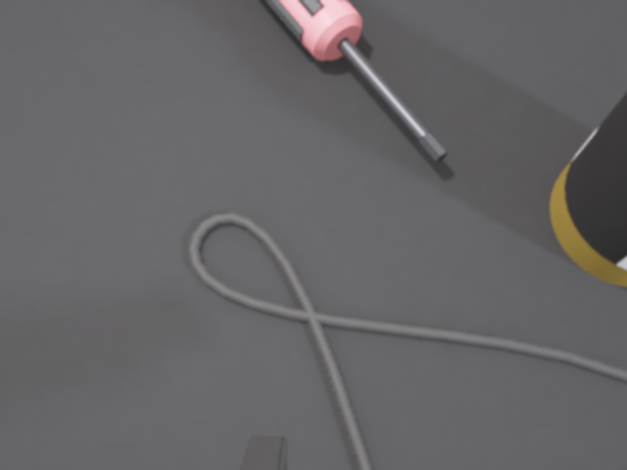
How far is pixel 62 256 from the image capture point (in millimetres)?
238

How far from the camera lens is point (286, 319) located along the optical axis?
0.232 meters

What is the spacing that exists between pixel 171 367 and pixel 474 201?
122 mm

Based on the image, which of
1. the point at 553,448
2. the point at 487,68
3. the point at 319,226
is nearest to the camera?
the point at 553,448

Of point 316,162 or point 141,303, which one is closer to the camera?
point 141,303

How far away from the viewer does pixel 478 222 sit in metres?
0.246

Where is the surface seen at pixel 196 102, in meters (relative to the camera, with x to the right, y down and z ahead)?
(-0.044, -0.050, 0.262)

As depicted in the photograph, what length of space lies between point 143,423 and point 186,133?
0.342ft

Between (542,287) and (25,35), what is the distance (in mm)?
217

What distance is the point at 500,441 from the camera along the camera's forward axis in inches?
8.61

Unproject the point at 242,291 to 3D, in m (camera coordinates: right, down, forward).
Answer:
(-0.024, 0.019, 0.235)

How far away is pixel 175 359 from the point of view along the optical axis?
226 mm

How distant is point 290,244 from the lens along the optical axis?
242mm

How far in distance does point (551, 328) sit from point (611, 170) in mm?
62

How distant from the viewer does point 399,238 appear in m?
0.243

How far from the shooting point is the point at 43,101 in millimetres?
260

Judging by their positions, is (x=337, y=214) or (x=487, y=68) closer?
(x=337, y=214)
